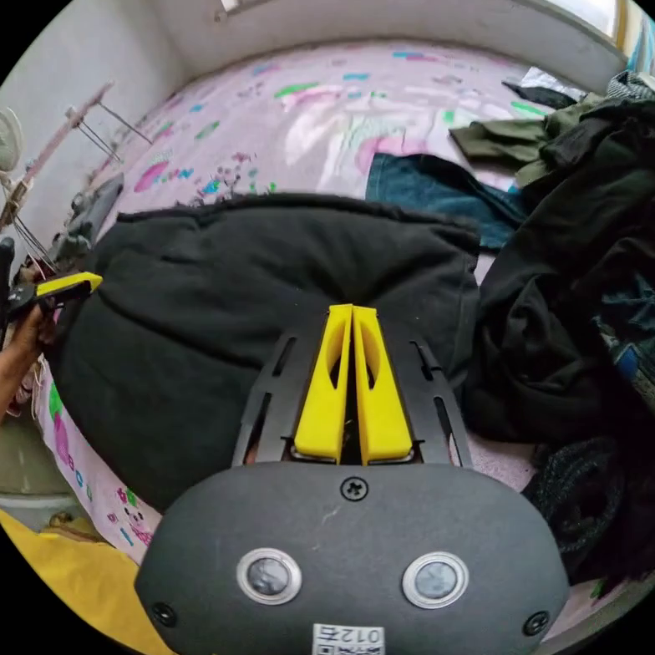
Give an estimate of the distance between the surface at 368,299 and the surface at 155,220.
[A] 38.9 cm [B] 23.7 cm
[A]
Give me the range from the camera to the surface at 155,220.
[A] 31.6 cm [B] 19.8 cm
[A]
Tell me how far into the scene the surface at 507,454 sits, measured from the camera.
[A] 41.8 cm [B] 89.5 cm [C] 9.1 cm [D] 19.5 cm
[D]
